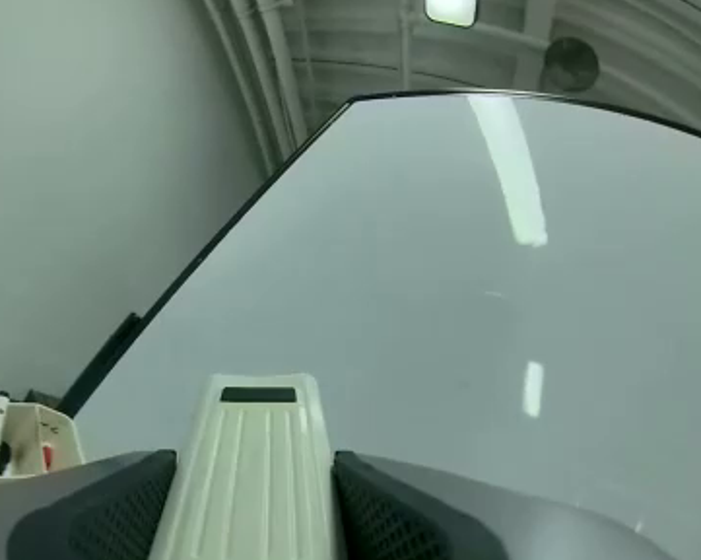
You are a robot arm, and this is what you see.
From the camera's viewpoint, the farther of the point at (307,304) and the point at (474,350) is the point at (307,304).
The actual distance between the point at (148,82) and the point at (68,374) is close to 192.4 cm.
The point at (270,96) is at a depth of 169.8 cm.
